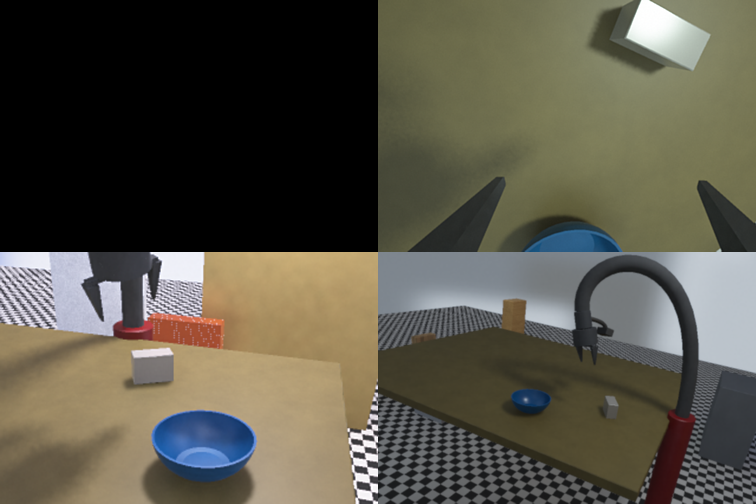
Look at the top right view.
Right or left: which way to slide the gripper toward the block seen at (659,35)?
Right, no doubt.
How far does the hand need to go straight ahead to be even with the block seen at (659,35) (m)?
Approximately 0.123 m.
